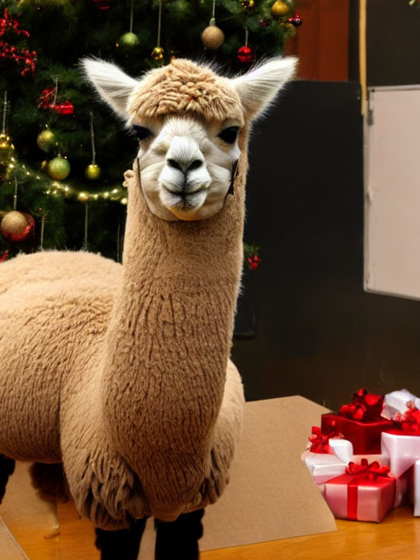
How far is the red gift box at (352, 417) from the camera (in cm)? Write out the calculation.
Opposite edges: (320, 423), (392, 423)
Actual size ≈ 25.9 cm
Size in pixels = 392 − 320 = 72 px
Focal length ≈ 880 px
Distance from the camera = focal length × actual size / size in pixels = 880 × 25.9 / 72 = 316.6 cm
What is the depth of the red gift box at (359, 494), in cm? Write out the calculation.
Opposite edges: (322, 491), (396, 491)
Actual size ≈ 23.8 cm
Size in pixels = 396 − 322 = 74 px
Distance from the camera = focal length × actual size / size in pixels = 880 × 23.8 / 74 = 283.0 cm
